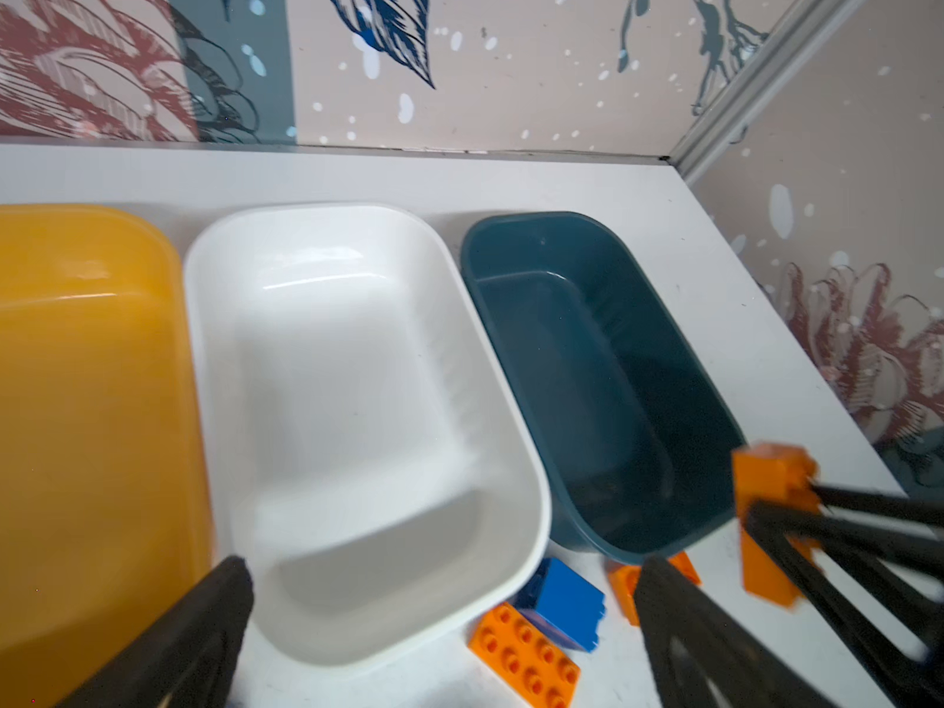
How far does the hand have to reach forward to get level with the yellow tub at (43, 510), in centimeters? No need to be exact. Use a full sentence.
The approach depth from the fingertips to the yellow tub at (43, 510) is about 9 centimeters.

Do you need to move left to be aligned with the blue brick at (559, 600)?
no

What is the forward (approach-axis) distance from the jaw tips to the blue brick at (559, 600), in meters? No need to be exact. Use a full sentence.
Moving straight along its axis, the tool tip reaches the level of the blue brick at (559, 600) after 0.08 meters.

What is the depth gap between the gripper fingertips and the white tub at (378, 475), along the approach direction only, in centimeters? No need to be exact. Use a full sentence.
The approach-axis offset between the TCP and the white tub at (378, 475) is 14 centimeters.

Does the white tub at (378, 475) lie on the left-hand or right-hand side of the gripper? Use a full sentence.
Horizontally, the white tub at (378, 475) is offset from the gripper to the left.

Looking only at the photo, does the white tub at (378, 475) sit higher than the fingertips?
Yes.

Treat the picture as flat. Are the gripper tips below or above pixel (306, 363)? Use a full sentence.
In the picture, the gripper tips are below pixel (306, 363).

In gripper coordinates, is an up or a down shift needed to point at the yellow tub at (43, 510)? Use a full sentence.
For pointing at the yellow tub at (43, 510), the required vertical shift in the gripper's own frame is down.

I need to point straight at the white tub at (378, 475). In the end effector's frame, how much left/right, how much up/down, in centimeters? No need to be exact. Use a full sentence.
Aligning the claw with the white tub at (378, 475) in the tool frame takes 4 centimeters to the left and 10 centimeters down.

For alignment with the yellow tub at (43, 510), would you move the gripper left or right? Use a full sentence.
From the hand's current position, the yellow tub at (43, 510) is to the left.

